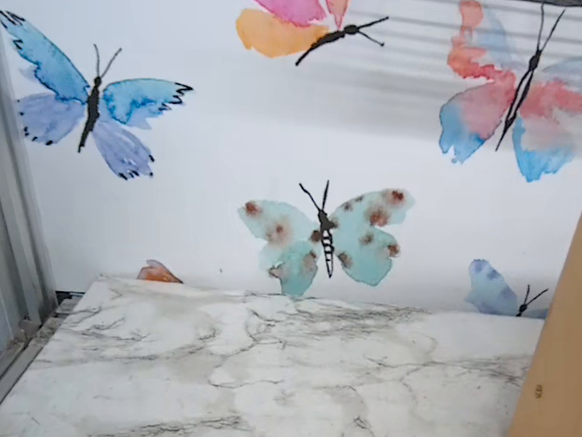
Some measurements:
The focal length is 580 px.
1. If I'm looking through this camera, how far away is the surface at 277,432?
15.3 in.
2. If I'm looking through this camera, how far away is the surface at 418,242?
20.6 in.
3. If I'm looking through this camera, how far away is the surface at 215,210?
20.8 in.
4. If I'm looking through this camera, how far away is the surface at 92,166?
20.5 in.
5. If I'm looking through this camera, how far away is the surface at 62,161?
20.6 in.
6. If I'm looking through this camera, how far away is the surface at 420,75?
18.4 in.
